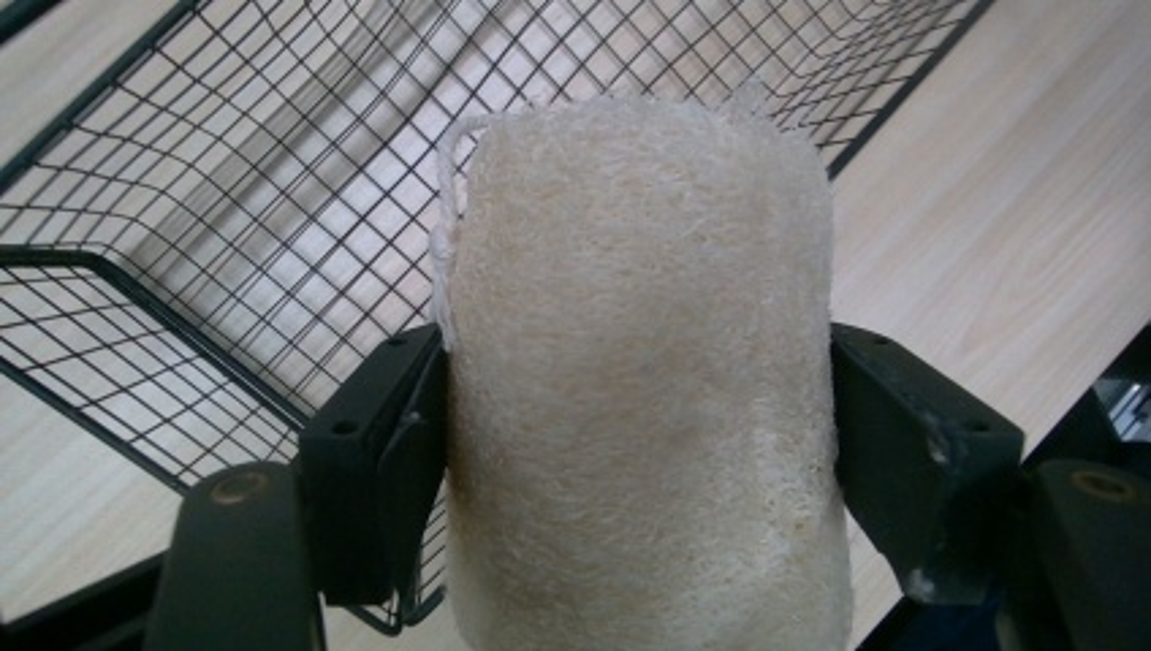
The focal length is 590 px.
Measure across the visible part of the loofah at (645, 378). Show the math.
Actual size ≈ 5.5 cm
Endpoints: (453, 388), (830, 369)
Apparent size = √((830 − 453)² + (388 − 369)²) = 377 px
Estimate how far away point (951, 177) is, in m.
0.28
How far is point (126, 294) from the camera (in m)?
0.20
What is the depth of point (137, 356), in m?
0.20
